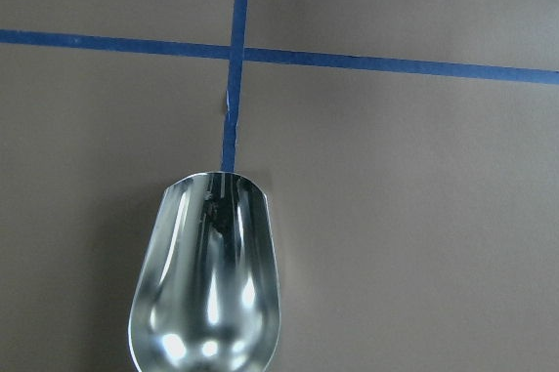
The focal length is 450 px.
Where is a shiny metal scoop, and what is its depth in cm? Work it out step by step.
Pixel: (205, 312)
Edges: (141, 271), (276, 271)
Apparent size = 276 - 141 = 135 px
Physical size ≈ 9.1 cm
Depth = focal length · physical size / apparent size = 450 · 9.1 / 135 = 30.3 cm
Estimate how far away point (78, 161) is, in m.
0.334
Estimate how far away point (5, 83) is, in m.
0.333
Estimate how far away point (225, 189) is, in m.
0.328
